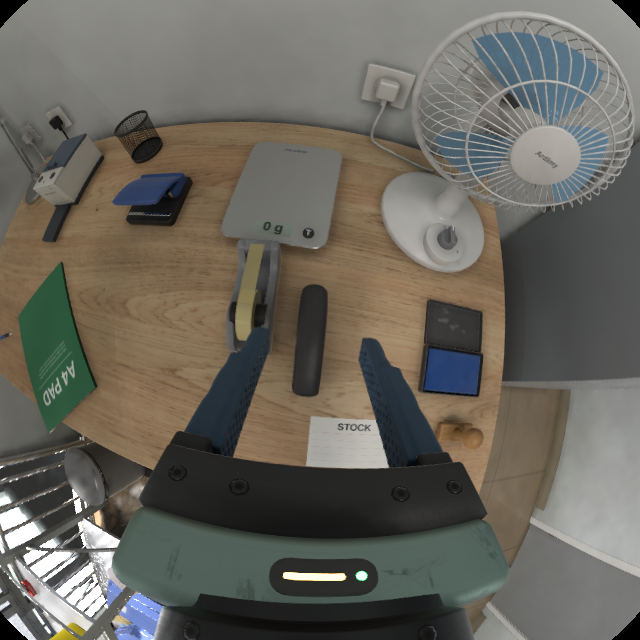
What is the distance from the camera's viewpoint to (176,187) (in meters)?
0.363

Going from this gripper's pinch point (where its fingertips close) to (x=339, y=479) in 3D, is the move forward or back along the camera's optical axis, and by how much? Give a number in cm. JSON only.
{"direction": "back", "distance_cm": 11.4}

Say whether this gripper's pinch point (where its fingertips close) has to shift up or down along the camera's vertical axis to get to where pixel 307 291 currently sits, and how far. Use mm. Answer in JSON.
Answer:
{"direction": "up", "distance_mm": 51}

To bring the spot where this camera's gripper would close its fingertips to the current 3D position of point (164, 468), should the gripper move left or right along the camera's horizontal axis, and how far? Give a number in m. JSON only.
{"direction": "left", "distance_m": 0.034}

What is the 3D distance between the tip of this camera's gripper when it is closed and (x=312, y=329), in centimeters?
14.4

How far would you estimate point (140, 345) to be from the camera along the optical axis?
0.347 metres

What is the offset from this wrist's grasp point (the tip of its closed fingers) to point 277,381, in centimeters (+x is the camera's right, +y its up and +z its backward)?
(-5.6, -7.0, -18.6)

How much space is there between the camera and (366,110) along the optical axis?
1.298 feet

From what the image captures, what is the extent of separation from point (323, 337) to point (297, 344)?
0.032 meters

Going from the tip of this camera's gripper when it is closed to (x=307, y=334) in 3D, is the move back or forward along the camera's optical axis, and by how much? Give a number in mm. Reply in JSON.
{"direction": "forward", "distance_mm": 143}

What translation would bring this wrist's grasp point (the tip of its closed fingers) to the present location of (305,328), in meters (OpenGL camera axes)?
(-0.014, 0.006, -0.144)

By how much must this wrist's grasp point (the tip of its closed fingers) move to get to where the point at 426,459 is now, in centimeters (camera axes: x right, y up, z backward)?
(3.7, -2.8, 9.7)

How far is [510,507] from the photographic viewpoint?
98.4 centimetres

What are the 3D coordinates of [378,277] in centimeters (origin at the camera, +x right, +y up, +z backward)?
(9.0, 6.5, -39.1)

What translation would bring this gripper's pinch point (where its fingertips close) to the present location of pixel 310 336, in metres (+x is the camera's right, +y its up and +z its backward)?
(-0.008, -0.004, -0.143)

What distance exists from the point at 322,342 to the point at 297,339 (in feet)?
0.099

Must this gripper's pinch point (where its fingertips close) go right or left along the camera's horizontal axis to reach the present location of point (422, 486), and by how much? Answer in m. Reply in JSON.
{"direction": "right", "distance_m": 0.028}

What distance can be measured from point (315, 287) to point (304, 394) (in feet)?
0.436

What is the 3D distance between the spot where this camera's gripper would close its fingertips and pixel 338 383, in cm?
20.6

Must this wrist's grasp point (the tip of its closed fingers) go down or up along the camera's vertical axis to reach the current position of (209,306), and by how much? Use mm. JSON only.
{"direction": "up", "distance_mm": 36}
